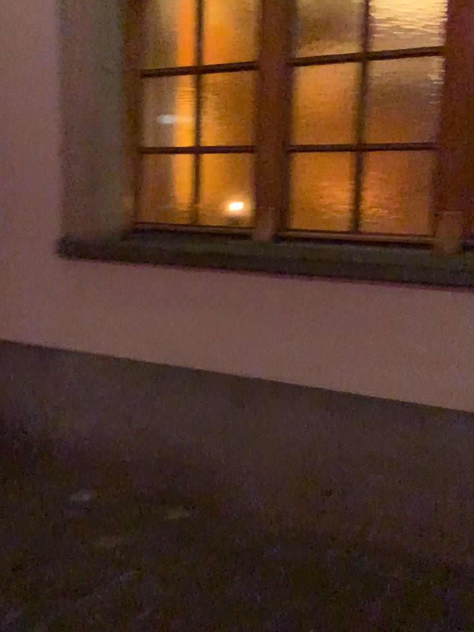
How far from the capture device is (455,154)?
8.79 ft

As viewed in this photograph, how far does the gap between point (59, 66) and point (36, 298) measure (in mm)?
993

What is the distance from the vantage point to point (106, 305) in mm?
3227

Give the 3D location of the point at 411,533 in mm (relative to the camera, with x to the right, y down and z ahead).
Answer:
(583, 725, 2674)

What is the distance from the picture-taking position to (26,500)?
10.4 feet

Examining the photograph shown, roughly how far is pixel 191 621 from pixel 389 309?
116cm

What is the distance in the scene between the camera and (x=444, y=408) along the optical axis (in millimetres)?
2583

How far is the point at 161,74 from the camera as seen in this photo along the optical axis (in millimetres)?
3209

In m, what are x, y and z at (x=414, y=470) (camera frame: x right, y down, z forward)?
(0.59, 0.51, 2.66)

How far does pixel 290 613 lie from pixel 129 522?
32.8 inches

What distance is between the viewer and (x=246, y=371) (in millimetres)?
2887

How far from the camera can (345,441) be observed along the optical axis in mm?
2760

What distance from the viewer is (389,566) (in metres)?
2.63

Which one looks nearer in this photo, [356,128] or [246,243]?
[356,128]

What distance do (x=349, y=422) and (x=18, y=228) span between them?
5.57 ft

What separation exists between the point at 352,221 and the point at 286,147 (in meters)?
0.37

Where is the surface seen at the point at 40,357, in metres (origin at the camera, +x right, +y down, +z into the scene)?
(-0.86, 0.18, 3.40)

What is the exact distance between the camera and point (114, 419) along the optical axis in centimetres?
321

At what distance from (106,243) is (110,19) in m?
0.93
